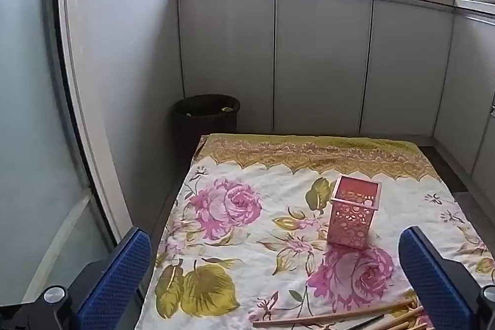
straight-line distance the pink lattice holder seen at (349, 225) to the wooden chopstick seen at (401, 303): 15.7 centimeters
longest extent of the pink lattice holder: 11.7 centimeters
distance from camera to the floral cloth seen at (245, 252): 48.9 centimeters
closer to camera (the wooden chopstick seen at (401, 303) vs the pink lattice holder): The wooden chopstick
